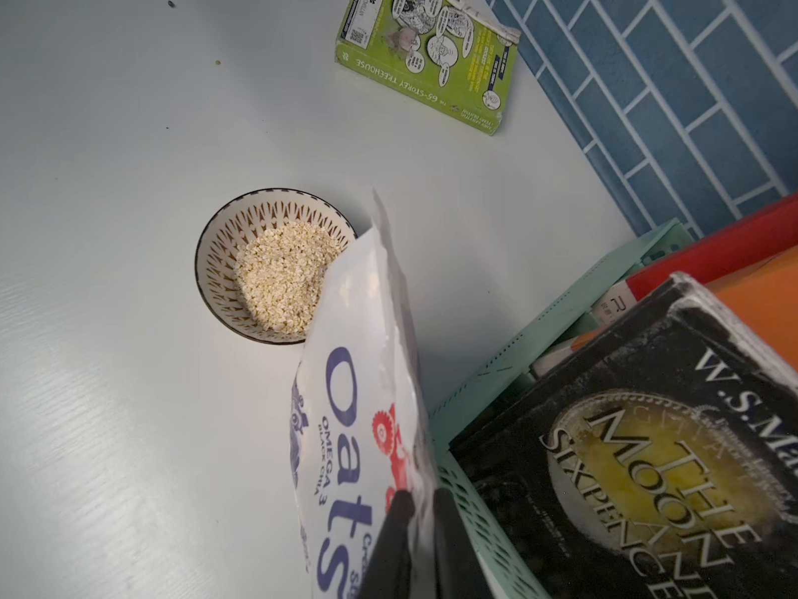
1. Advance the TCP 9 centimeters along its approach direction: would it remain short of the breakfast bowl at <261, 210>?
yep
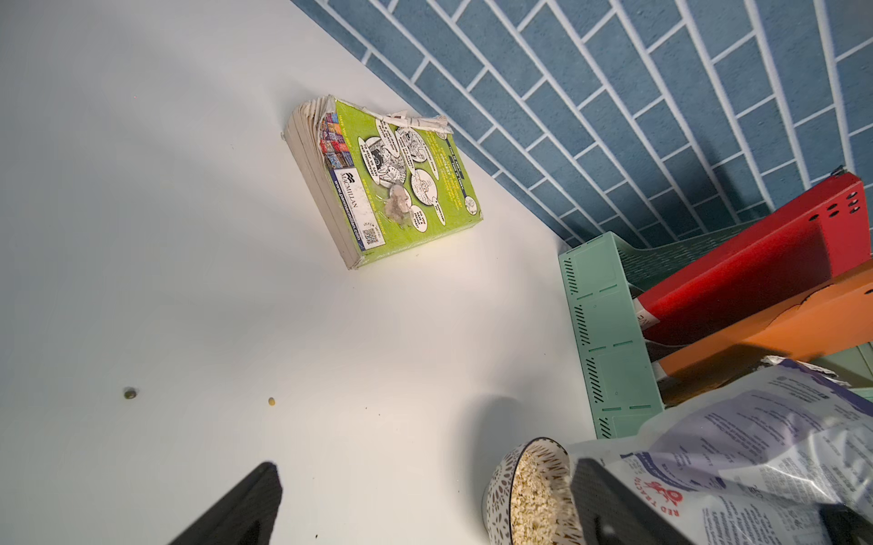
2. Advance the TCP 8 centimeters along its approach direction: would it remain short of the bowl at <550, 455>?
yep
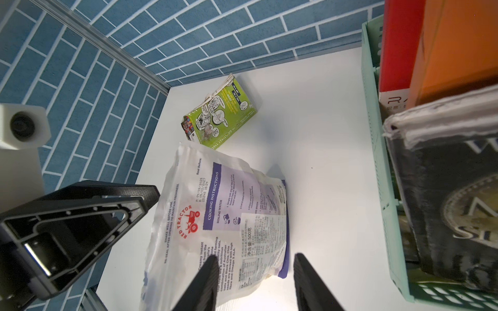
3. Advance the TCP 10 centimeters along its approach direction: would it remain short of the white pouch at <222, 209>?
nope
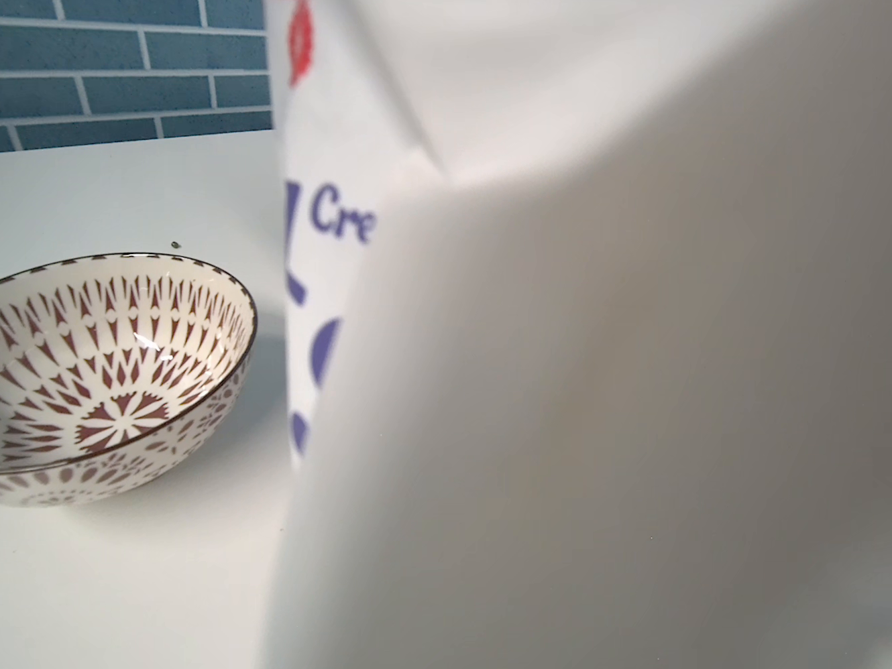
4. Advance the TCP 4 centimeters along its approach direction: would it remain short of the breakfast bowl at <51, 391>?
yep
